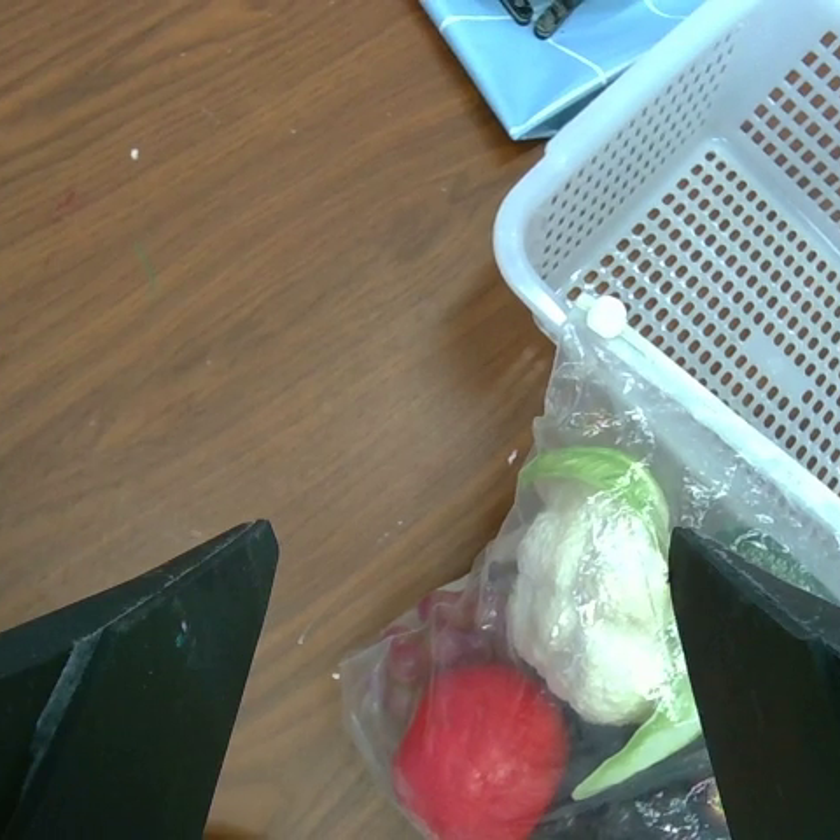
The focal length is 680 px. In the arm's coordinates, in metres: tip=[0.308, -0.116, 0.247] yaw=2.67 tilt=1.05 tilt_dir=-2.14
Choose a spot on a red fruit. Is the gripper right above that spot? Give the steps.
Red fruit: pixel (482, 756)
Where the gripper would land: (412, 555)
Gap right in the image ~ 0.026 m
Gap up in the image ~ -0.081 m
Image right, in the arm's axes = (cos(yaw), sin(yaw)) = (cos(2.67), sin(2.67)) = (-0.891, 0.454)
Image up, in the arm's axes = (-sin(yaw), cos(yaw)) = (-0.454, -0.891)
Move = gap right * image right + gap up * image up = 0.026 * (-0.891, 0.454) + (-0.081) * (-0.454, -0.891) = (0.014, 0.084) m
New position = tip + move = (0.308, -0.116) + (0.014, 0.084) = (0.322, -0.032) m
Length of the move = sqrt(0.014**2 + 0.084**2) = 0.085 m
Lined up (within 0.02 m)? 0.085 >= 0.02, so no
